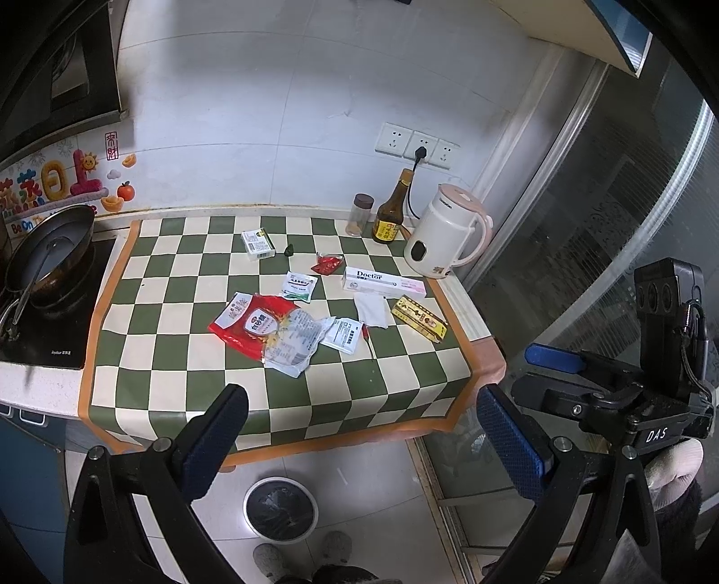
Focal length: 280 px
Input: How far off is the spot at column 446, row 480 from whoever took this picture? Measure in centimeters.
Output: ~108.9 cm
